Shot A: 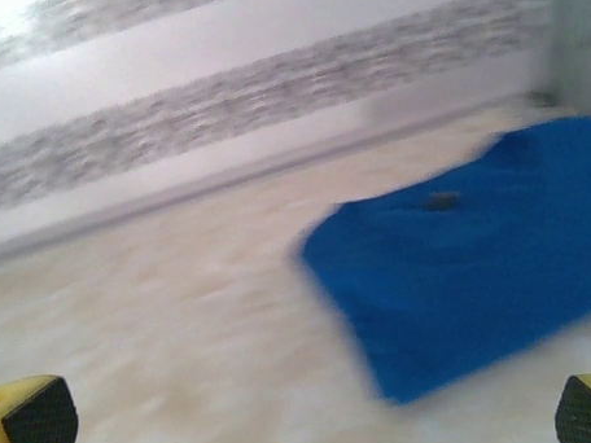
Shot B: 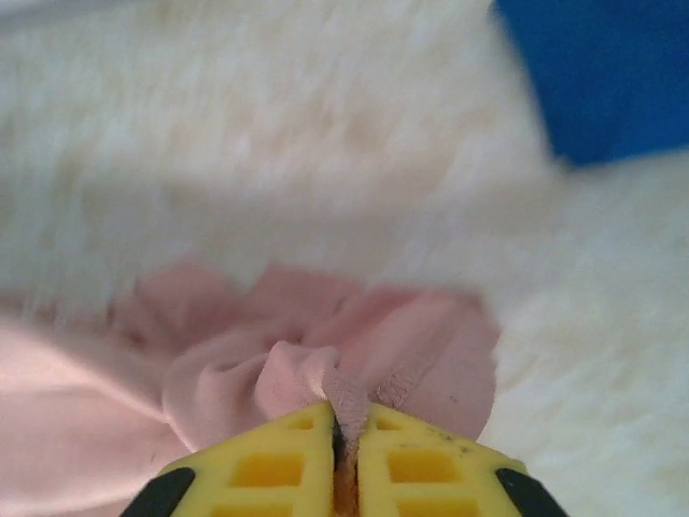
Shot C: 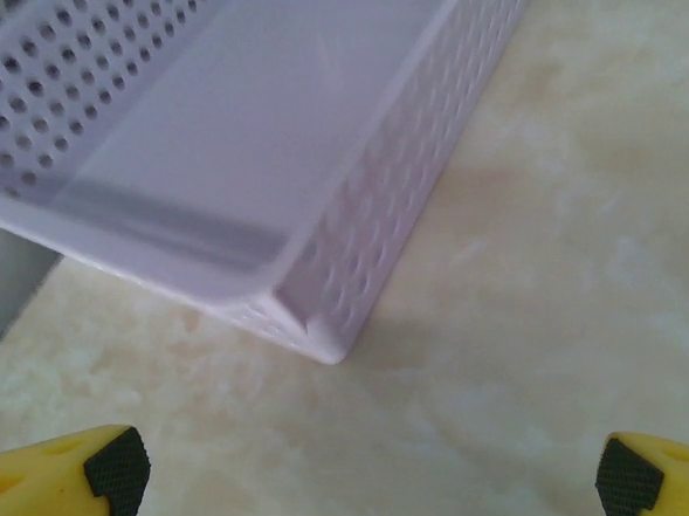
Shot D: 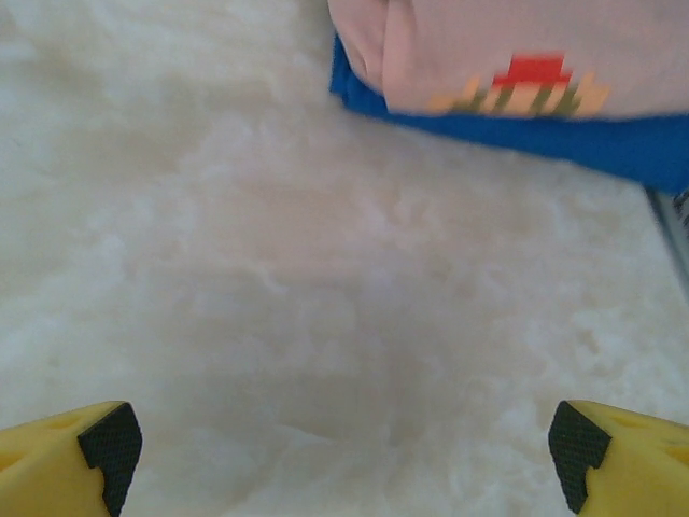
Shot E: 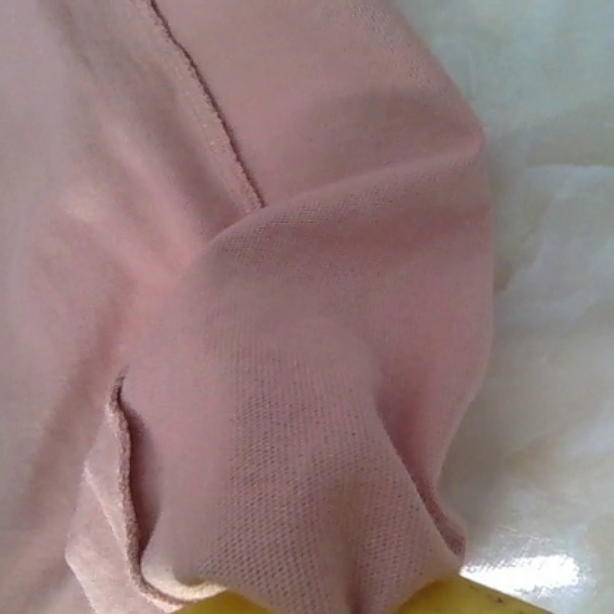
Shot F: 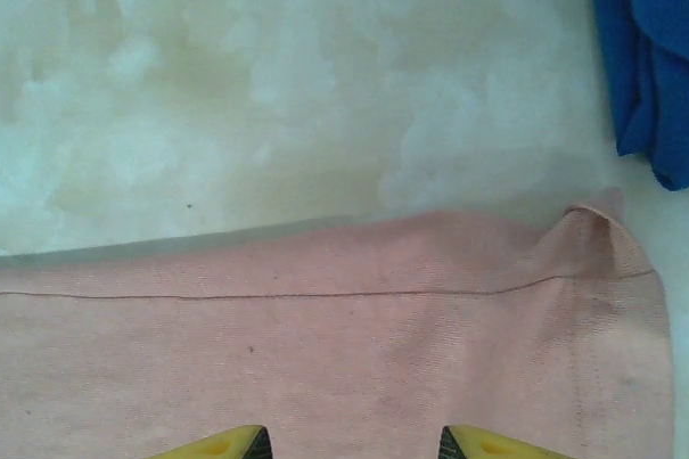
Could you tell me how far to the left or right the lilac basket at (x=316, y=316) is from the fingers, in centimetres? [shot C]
left 1.8 cm
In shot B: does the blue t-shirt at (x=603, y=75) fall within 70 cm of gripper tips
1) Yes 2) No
1)
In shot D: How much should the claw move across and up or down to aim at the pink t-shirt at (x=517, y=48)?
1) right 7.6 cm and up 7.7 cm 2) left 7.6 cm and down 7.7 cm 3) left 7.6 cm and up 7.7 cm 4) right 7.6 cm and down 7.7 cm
1)
